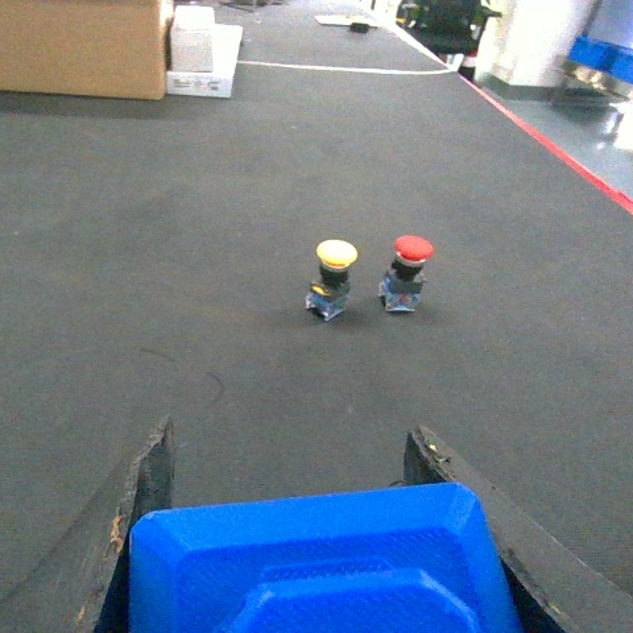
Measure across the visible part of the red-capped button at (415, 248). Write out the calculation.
Actual span ≈ 3.8 cm
Edge pixels: (396, 248), (433, 248)
Span in the image = 433 − 396 = 37 px
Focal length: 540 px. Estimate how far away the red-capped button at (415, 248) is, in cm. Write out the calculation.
Depth = focal length × actual span ÷ span in the image = 540 × 3.8 ÷ 37 = 55.5 cm
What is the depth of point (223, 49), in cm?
129.6
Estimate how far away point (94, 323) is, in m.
0.54
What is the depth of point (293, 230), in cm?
71.9
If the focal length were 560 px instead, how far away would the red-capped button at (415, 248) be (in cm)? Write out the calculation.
Depth = focal length × actual span ÷ span in the image = 560 × 3.8 ÷ 37 = 57.5 cm
